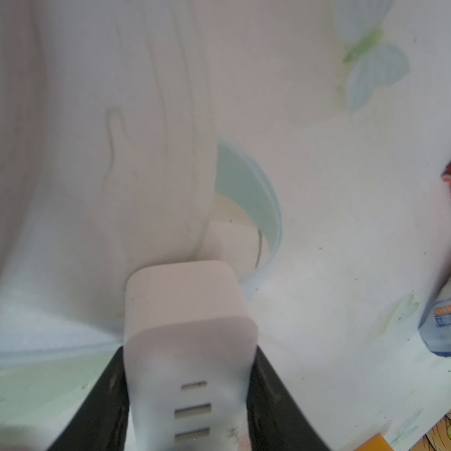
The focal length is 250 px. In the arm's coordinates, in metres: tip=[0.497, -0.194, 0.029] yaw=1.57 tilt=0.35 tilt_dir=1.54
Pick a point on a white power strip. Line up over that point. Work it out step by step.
White power strip: at (183, 300)
Going straight down, the gripper lands at: (190, 361)
Error right in the picture ≈ -0.004 m
Error up in the picture ≈ 0.034 m
Picture right, in the arm's axes = (cos(yaw), sin(yaw)) = (cos(1.57), sin(1.57)) = (0.001, 1.000)
Picture up, in the arm's axes = (-sin(yaw), cos(yaw)) = (-1.000, 0.001)
Move = error right × picture right + error up × picture up = -0.004 × (0.001, 1.000) + 0.034 × (-1.000, 0.001) = (-0.034, -0.004) m
Goal = tip + move = (0.497, -0.194) + (-0.034, -0.004) = (0.463, -0.198) m
Distance to move = √((-0.034)² + (-0.004)²) = 0.034 m
Lined up before moving (within 0.02 m)? 0.034 ≥ 0.02, so no
